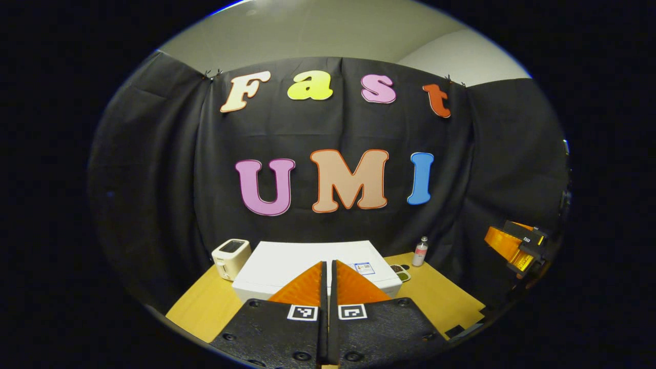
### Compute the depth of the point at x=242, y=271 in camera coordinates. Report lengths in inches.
That's 12.8 in.

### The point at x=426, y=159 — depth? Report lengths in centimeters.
Approximately 72.7 cm.

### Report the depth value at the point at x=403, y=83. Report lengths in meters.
Maybe 0.700 m.

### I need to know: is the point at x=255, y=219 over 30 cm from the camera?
Yes

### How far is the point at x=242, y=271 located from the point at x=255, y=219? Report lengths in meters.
My estimate is 0.440 m.

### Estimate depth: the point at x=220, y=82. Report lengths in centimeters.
Approximately 63.0 cm.

